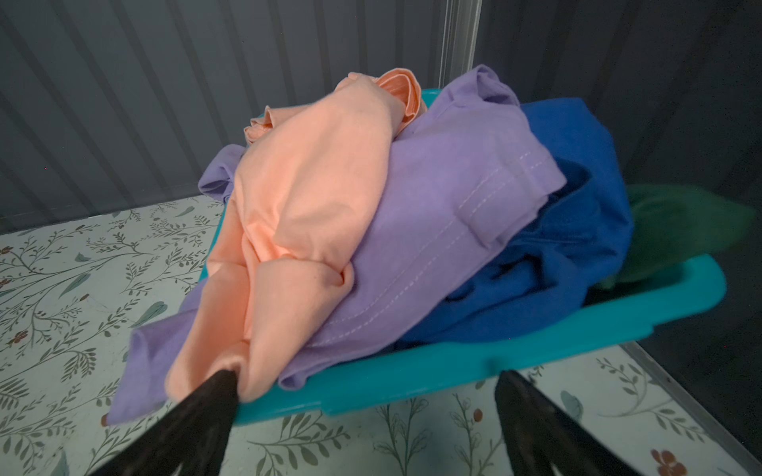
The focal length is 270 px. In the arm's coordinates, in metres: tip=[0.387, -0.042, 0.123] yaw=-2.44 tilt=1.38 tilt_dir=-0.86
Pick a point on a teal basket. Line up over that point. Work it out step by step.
Teal basket: pixel (369, 382)
Spot straight below the gripper: (365, 396)
Offset right in the image ≈ 0.001 m
Offset up in the image ≈ 0.004 m
Image right, in the arm's axes = (cos(yaw), sin(yaw)) = (cos(-2.44), sin(-2.44)) = (-0.764, -0.645)
Image up, in the arm's axes = (-sin(yaw), cos(yaw)) = (0.645, -0.764)
Move = offset right × image right + offset up × image up = 0.001 × (-0.764, -0.645) + 0.004 × (0.645, -0.764) = (0.002, -0.004) m
New position = tip + move = (0.387, -0.042) + (0.002, -0.004) = (0.389, -0.046) m
Distance to move = √(0.002² + (-0.004)²) = 0.004 m
Already lined up (within 0.02 m)? 0.004 < 0.02, so yes
